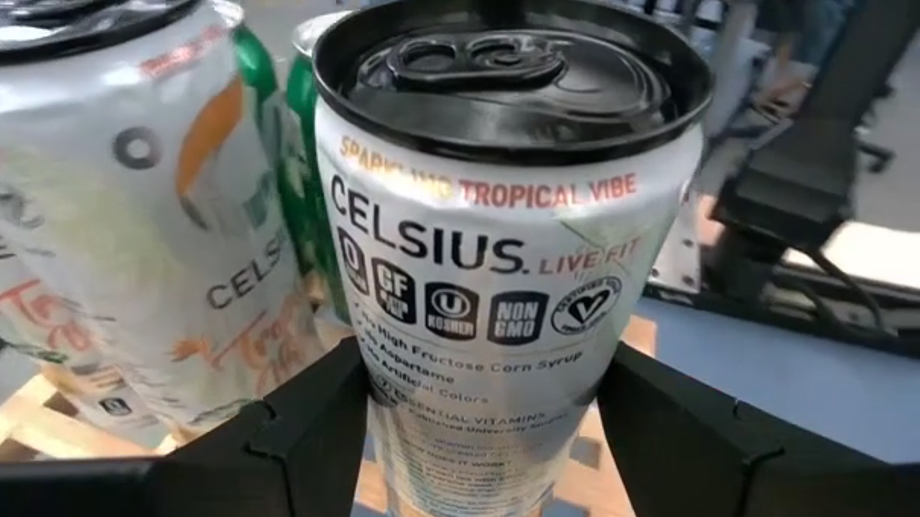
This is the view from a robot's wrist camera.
Q1. how much sideways and how much vertical for the gripper to target the black lid at <522, 81>
Reply in plain English.
A1. You point straight at the black lid at <522, 81> after moving 0.1 inches right and 2.3 inches up.

Q2. Looking at the image, how far left or right of the fingertips is the can at <107, 157>? Reply in plain English.
A2. The TCP must translate sideways to align with the can at <107, 157>, by 2.7 inches left.

